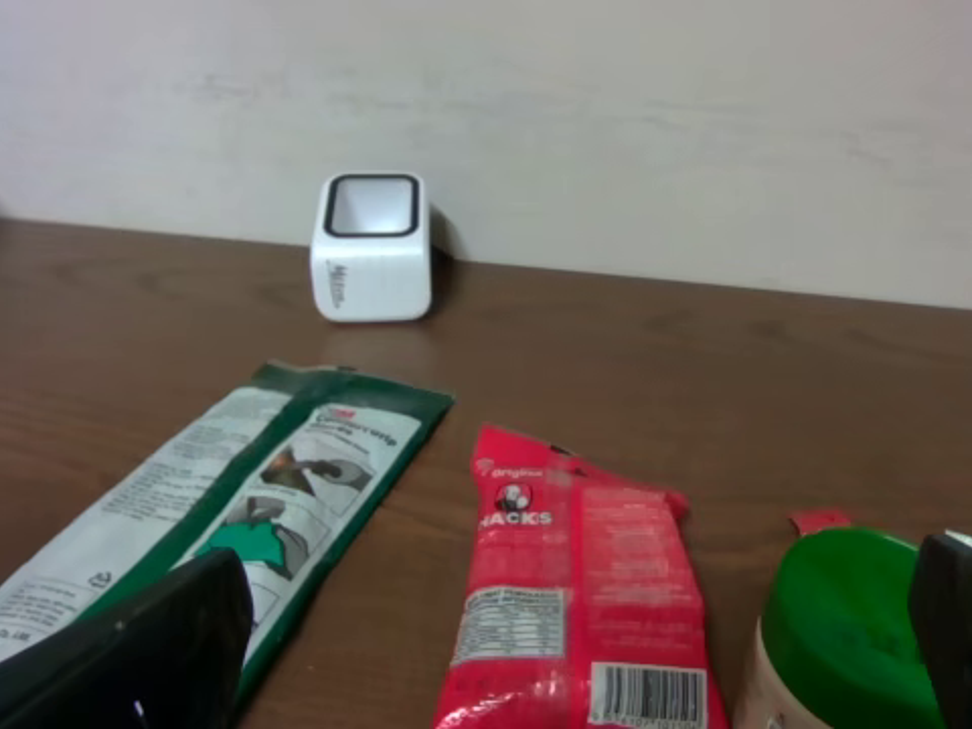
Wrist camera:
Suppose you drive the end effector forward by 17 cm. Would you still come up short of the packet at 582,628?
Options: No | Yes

No

